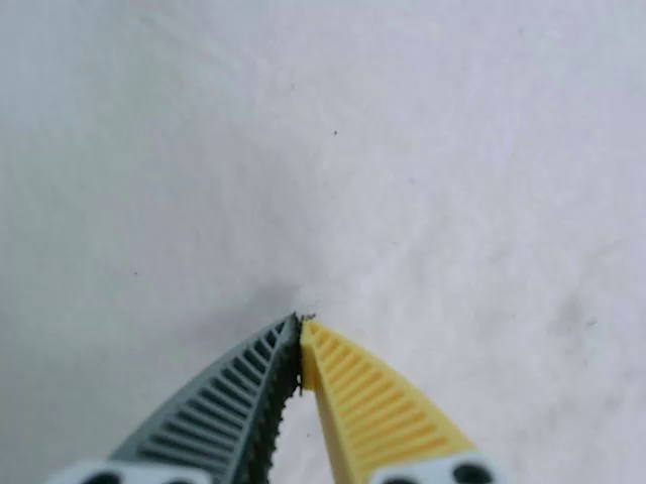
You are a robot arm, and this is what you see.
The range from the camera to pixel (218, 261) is 13.7 cm.
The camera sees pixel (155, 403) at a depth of 13.6 cm.
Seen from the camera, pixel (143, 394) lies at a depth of 13.6 cm.
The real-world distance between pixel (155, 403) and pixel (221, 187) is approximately 6.7 cm.
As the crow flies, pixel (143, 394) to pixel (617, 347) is 14.2 cm.
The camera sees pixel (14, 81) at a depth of 13.8 cm.
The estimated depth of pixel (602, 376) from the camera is 13.7 cm.
